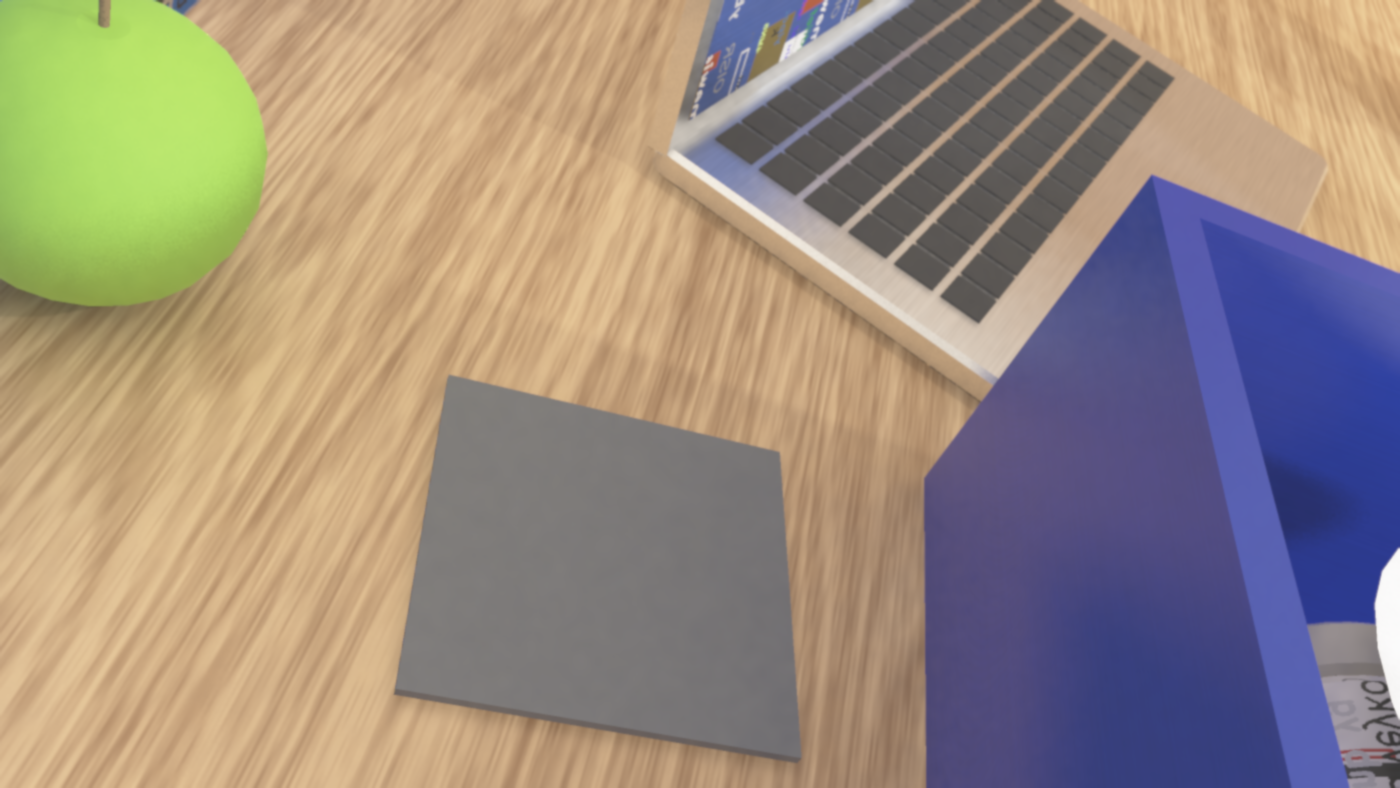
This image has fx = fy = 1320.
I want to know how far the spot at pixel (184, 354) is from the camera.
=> Looks like 333 mm.
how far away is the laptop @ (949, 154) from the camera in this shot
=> 506 mm.
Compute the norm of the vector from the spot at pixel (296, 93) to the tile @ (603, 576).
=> It's about 195 mm.
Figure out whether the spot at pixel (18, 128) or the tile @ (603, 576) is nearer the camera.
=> I'd say the spot at pixel (18, 128).
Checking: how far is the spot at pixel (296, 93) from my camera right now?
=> Somewhere near 416 mm.
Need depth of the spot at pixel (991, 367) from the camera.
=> About 427 mm.
